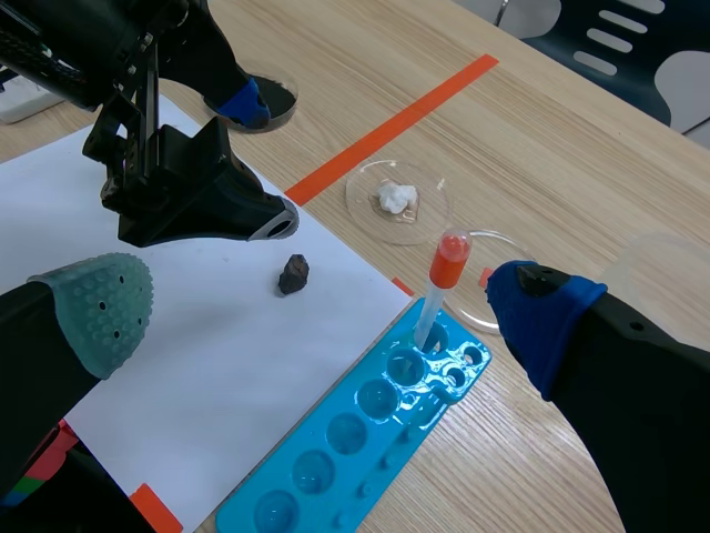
How far away does the spot at pixel <217, 340> sit from the point where this was shot?
29.1 cm
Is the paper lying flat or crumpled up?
The paper is lying flat on the table.
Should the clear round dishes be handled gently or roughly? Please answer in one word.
Gently
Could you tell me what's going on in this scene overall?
Black robotic grippers with textured fingertips are positioned over a light wood table set up with lab-style items. There is a blue rack holding a tube, clear round dishes, and a dark rocky lump on a sheet of paper. Strips of orange tape mark the table, and part of a dark chair shows in the background.
Estimate the true distance between the blue rack @ <366, 439> and the spot at pixel <436, 84>.
37.4 cm
Could you estimate how far the red-capped tube @ <440, 291> is from the camera?
22.2 cm
